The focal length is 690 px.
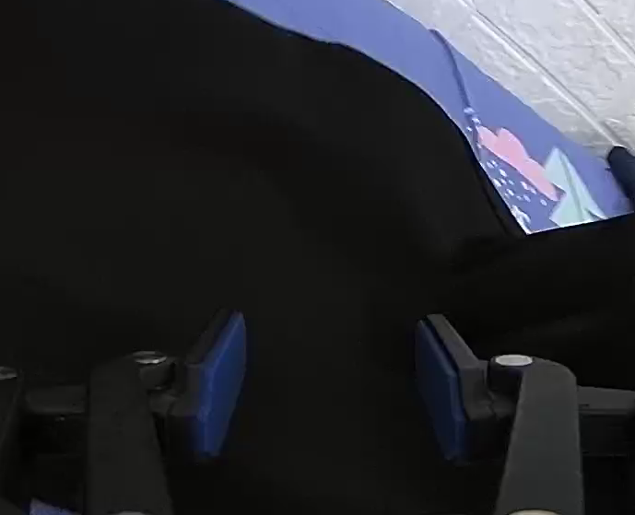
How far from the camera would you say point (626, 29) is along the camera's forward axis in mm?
574

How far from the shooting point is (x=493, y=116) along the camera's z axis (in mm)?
490

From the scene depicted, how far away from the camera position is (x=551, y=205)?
1.535 ft

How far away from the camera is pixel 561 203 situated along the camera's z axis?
48.6 centimetres

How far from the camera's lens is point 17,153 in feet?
0.55

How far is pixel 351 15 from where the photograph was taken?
429 mm

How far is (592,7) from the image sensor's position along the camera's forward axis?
21.91 inches
